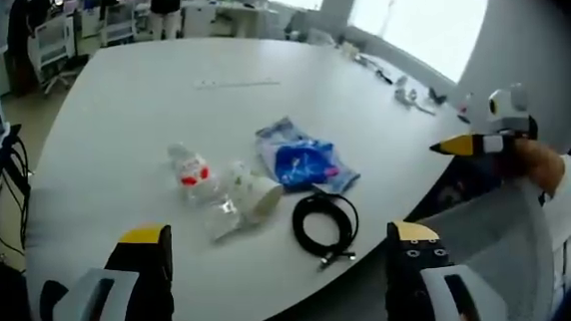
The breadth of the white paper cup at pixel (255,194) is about eight centimetres.
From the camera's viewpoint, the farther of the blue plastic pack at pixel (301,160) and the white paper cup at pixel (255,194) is the blue plastic pack.
